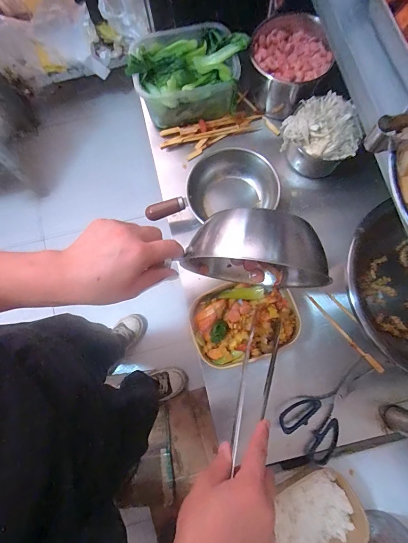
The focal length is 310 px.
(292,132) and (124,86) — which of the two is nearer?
(292,132)

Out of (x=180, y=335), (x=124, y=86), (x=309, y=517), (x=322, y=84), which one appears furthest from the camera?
(x=124, y=86)

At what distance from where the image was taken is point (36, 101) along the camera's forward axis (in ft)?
4.653

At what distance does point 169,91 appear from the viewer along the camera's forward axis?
53.9 centimetres

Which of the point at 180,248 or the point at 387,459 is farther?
the point at 387,459

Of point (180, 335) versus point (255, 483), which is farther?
point (180, 335)

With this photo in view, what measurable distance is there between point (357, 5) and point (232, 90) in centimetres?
23.3

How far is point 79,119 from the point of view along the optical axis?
1.576 metres

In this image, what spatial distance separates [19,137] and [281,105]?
4.728 feet

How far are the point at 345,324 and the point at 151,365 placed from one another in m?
0.886

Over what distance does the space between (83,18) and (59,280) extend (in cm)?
149.9

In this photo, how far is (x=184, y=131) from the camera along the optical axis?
2.065 feet

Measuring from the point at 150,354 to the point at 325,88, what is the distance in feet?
3.599

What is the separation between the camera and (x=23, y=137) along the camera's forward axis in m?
1.544

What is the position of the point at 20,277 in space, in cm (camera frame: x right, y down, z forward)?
(-17.2, 0.6, 29.2)

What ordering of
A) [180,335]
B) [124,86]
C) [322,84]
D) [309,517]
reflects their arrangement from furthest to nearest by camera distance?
[124,86] > [180,335] > [322,84] > [309,517]

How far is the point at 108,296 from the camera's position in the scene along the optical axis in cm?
32.1

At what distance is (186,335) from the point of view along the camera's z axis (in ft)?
4.310

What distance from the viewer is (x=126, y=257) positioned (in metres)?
0.308

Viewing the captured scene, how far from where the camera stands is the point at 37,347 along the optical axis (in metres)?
0.429

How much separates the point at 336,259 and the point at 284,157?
229 mm

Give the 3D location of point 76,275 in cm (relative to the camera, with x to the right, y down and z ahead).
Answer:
(-12.5, 0.3, 30.4)

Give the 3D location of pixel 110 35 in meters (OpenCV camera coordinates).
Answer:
(-0.399, -1.006, 1.327)
